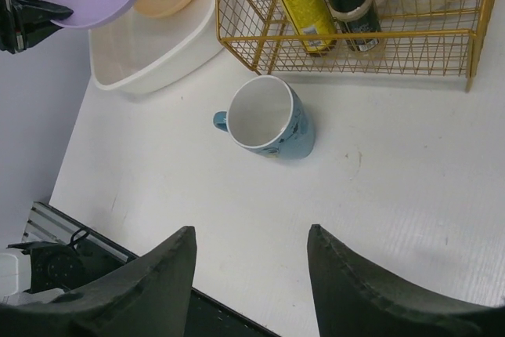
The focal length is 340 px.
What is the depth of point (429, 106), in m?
0.370
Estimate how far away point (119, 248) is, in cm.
58.4
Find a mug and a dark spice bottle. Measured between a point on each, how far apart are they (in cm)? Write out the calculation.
Mug: at (267, 121), depth: about 43.2 cm
Dark spice bottle: at (350, 17), depth: about 31.4 cm
Difference across the image: about 10.4 cm
Depth difference = 43.2 - 31.4 = 11.8 cm
Straight-line distance = sqrt(difference across the image^2 + depth difference^2) = sqrt(10.4^2 + 11.8^2) = 15.7 cm
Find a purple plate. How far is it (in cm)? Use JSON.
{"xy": [87, 19], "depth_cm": 46.4}
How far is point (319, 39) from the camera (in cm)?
34.2
